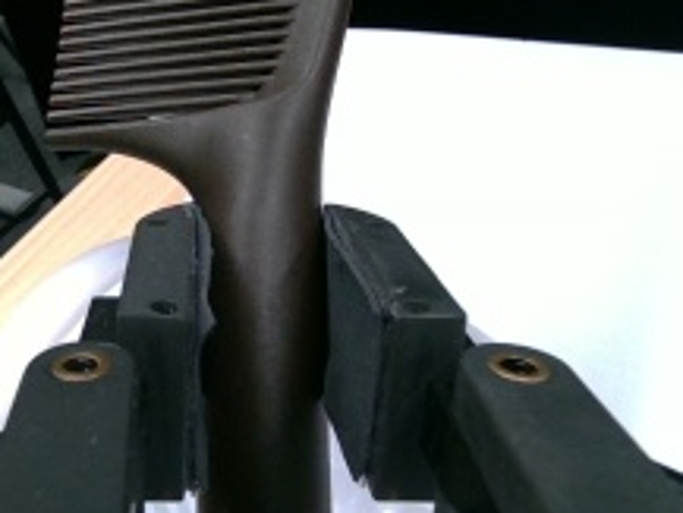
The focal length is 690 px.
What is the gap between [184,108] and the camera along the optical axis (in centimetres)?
9.7

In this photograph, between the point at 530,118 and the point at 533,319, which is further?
the point at 530,118

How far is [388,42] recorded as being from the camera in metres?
0.487

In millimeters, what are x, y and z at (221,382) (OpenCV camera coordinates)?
(-16, 17, 92)

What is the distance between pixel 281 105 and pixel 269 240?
0.020 metres

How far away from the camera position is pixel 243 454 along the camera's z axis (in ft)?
0.296

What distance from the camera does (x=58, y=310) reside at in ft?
1.041

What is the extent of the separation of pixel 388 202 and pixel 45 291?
0.181 m

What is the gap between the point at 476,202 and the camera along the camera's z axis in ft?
1.160

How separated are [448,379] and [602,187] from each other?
0.302 m

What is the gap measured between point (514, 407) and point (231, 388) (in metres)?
0.039

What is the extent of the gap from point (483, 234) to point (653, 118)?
131 mm

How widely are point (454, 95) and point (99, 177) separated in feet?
0.748

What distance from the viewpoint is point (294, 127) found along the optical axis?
0.323ft

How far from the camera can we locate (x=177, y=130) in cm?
9.6

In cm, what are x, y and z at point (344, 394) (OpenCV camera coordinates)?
(0.0, 1.8, 9.0)

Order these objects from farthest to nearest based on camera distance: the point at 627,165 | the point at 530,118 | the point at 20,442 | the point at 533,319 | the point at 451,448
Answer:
the point at 530,118 → the point at 627,165 → the point at 533,319 → the point at 451,448 → the point at 20,442

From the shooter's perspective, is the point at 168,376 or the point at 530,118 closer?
the point at 168,376

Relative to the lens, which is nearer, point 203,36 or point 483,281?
point 203,36

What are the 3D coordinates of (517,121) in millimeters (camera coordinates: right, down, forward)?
(95, -75, 405)

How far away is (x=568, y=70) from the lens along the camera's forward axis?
440 millimetres

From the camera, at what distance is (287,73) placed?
0.325ft

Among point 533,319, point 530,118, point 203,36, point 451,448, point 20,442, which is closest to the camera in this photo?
point 20,442
